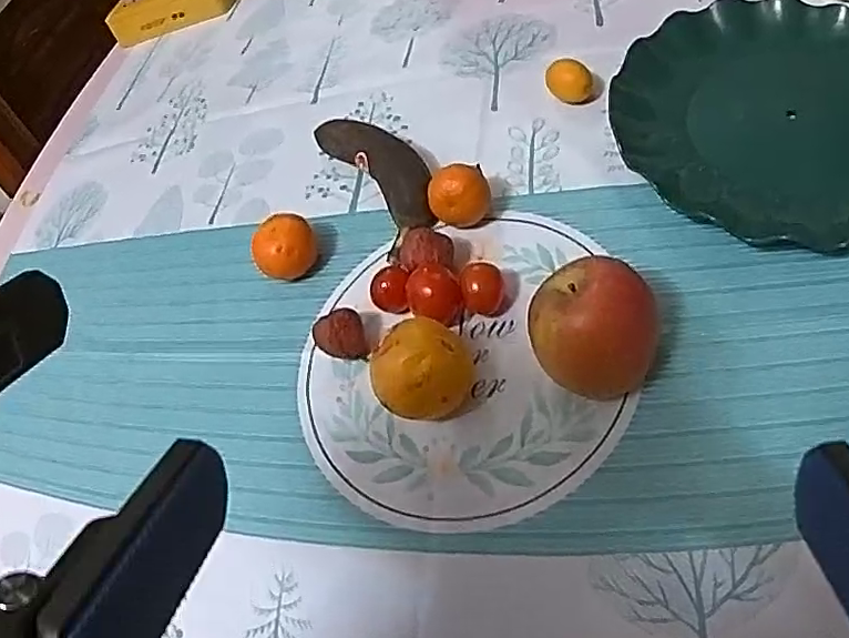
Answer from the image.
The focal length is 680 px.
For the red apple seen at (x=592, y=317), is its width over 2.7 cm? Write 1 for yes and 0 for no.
1

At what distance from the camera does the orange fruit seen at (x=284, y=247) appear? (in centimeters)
42 cm

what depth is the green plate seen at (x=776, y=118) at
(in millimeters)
429 mm

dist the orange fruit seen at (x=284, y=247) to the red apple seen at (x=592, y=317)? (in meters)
0.21 m

